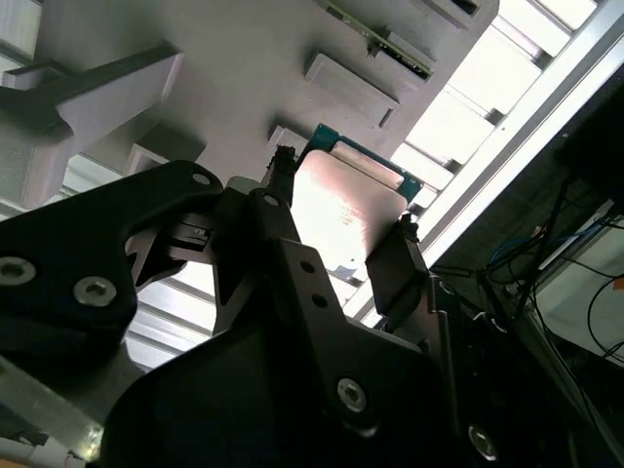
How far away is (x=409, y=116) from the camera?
9.44 inches

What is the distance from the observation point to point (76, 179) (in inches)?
10.90

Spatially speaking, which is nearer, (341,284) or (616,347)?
(341,284)

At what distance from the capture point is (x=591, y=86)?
0.769ft

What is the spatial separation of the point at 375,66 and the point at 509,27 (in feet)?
0.258

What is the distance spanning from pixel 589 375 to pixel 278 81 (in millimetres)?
1826

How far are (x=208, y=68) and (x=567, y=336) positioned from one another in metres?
1.545

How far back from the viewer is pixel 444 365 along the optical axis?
82 millimetres

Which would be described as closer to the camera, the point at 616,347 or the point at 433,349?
the point at 433,349

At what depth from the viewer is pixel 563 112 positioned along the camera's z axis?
0.243 m

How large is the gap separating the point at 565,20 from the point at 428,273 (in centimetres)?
19.3

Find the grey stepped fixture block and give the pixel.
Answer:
(245,68)

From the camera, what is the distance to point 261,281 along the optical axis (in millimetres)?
88

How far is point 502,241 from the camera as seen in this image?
1.302 metres

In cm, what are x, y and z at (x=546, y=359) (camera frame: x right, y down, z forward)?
(62.1, 33.4, 100.6)

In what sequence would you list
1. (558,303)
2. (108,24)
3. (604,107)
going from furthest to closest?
(558,303) > (604,107) > (108,24)

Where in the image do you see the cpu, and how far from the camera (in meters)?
(343, 217), 0.144 meters

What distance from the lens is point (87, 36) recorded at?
0.221m

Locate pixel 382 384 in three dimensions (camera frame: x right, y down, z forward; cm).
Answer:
(1.3, 2.8, 7.0)
